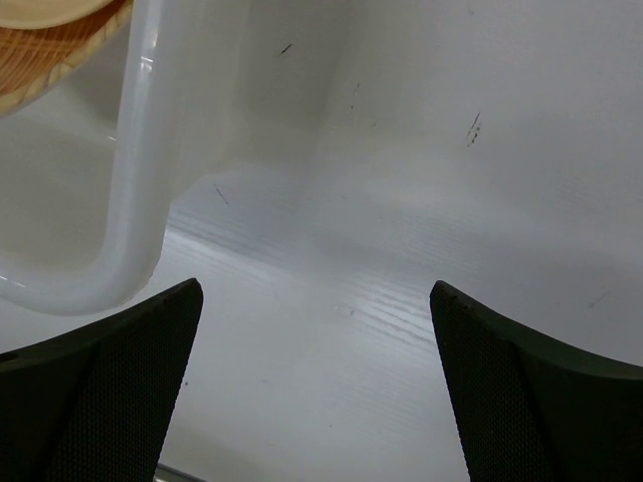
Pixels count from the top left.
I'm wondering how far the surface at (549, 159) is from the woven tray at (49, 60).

27.0 cm

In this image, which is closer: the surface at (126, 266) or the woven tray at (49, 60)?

the surface at (126, 266)

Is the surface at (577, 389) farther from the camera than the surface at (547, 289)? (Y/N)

N

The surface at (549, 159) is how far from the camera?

22.5 cm

